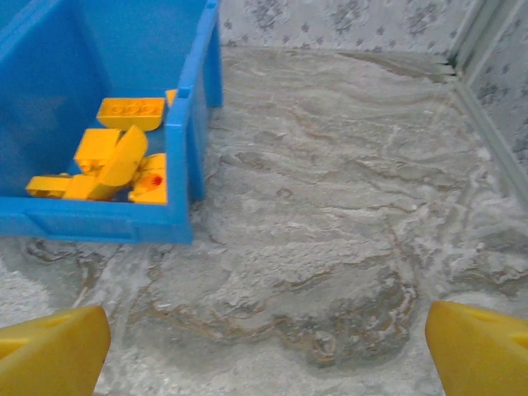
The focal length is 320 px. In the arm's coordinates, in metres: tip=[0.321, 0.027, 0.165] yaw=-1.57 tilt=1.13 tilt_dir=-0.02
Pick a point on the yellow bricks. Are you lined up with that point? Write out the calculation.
Yellow bricks: pixel (115, 157)
Going straight down, the gripper lands: below the image
Gap right in the image ≈ -0.114 m
Gap up in the image ≈ 0.152 m
Image right, in the arm's axes = (cos(yaw), sin(yaw)) = (cos(-1.57), sin(-1.57)) = (0.001, -1.000)
Image up, in the arm's axes = (-sin(yaw), cos(yaw)) = (1.000, 0.001)
Move = gap right × image right + gap up × image up = -0.114 × (0.001, -1.000) + 0.152 × (1.000, 0.001) = (0.152, 0.114) m
New position = tip + move = (0.321, 0.027) + (0.152, 0.114) = (0.473, 0.141) m
Length of the move = √(0.152² + 0.114²) = 0.190 m
Lined up (within 0.02 m)? 0.190 ≥ 0.02, so no
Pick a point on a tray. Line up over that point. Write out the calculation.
Tray: pixel (186, 124)
Going straight down, the gripper lands: below the image
Gap right in the image ≈ -0.049 m
Gap up in the image ≈ 0.135 m
Image right, in the arm's axes = (cos(yaw), sin(yaw)) = (cos(-1.57), sin(-1.57)) = (0.001, -1.000)
Image up, in the arm's axes = (-sin(yaw), cos(yaw)) = (1.000, 0.001)
Move = gap right × image right + gap up × image up = -0.049 × (0.001, -1.000) + 0.135 × (1.000, 0.001) = (0.135, 0.049) m
New position = tip + move = (0.321, 0.027) + (0.135, 0.049) = (0.456, 0.076) m
Length of the move = √(0.135² + 0.049²) = 0.144 m
Already lined up (within 0.02 m)? 0.144 ≥ 0.02, so no
